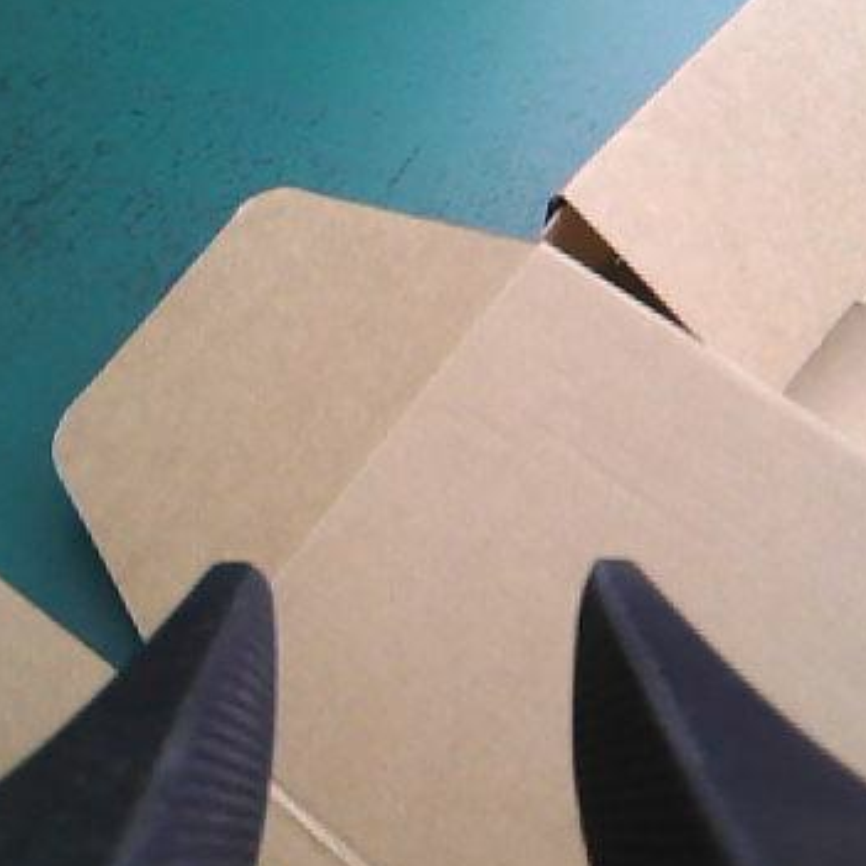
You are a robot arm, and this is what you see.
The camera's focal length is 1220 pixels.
gripper advance to level with the box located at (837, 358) (millimetres) = 342
lateral gap from the jaws to the box (millimetres) = right: 167
